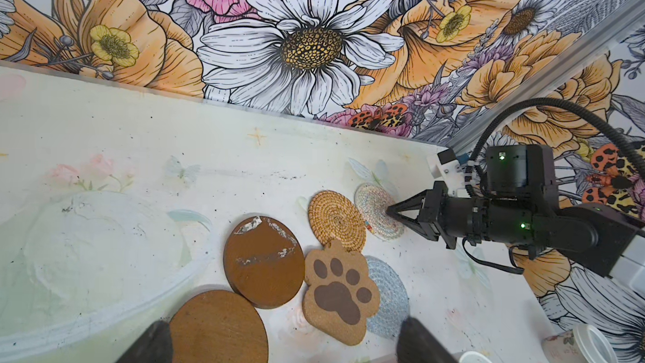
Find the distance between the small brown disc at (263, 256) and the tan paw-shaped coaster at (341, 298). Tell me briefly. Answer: The distance is about 0.121 m.
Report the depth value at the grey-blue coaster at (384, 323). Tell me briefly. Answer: 0.430 m.
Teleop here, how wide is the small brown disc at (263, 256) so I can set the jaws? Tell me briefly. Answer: 0.110 m wide.
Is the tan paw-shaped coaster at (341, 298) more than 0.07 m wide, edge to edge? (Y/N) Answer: Y.
